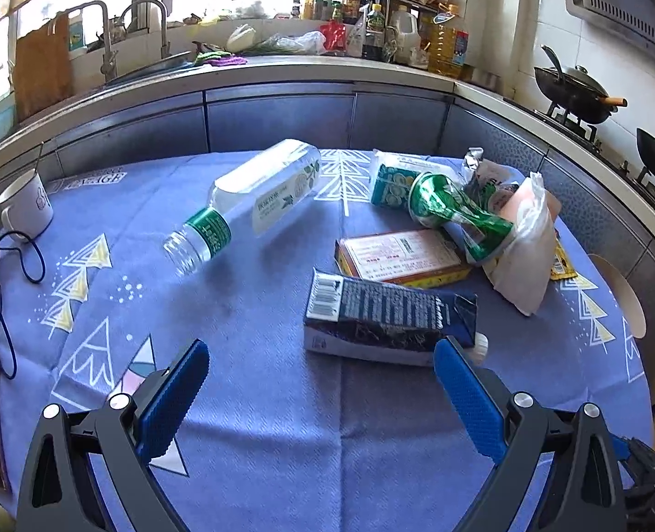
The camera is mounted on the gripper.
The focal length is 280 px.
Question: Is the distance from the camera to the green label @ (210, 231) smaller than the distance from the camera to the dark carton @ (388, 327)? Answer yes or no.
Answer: No

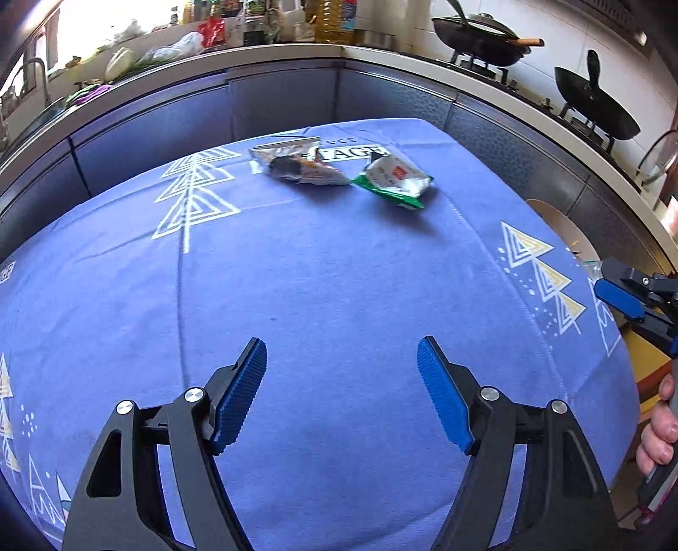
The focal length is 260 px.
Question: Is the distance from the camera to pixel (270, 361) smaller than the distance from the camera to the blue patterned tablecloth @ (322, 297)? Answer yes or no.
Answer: Yes

